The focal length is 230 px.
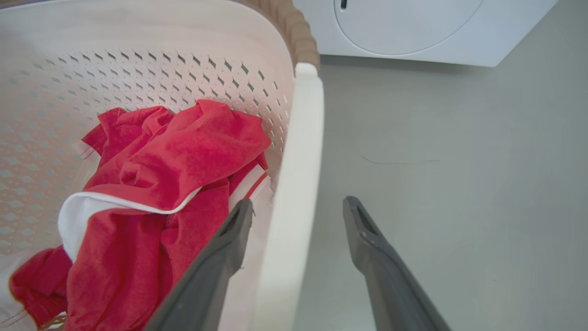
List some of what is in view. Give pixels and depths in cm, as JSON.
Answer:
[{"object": "white washer", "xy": [414, 28], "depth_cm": 17.4}]

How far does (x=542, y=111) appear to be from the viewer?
0.685ft

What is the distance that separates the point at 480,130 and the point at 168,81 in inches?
11.00

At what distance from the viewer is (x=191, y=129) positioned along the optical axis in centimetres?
14.7

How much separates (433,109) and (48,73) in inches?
13.72

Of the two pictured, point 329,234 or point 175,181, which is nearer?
point 175,181

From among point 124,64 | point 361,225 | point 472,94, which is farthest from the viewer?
point 472,94

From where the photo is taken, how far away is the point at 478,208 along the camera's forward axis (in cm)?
19.3

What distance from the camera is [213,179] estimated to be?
5.71 inches

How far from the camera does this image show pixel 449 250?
0.19 meters

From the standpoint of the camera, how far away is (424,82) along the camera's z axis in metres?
0.23

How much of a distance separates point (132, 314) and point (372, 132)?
23.7cm

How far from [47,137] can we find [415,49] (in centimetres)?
35.0

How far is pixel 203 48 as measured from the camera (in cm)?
13.9

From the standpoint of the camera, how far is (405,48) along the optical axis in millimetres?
193

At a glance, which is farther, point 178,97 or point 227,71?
point 178,97

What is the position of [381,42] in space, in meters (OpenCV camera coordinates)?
(0.075, -0.106, 0.192)

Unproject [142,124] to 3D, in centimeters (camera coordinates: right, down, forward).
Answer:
(-14.2, -3.9, 21.0)
